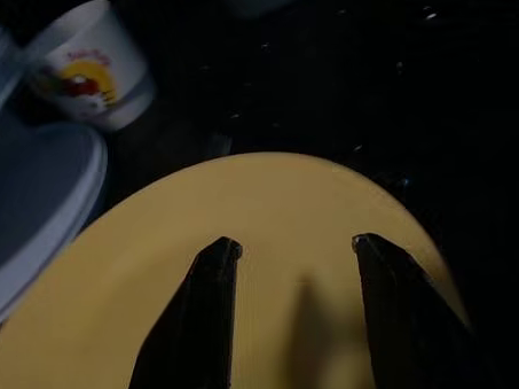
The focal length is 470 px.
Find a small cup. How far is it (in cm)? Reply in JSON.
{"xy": [87, 64], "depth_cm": 34.2}
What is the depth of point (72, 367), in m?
0.208
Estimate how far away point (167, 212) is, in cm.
23.8
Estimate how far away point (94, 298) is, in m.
0.227
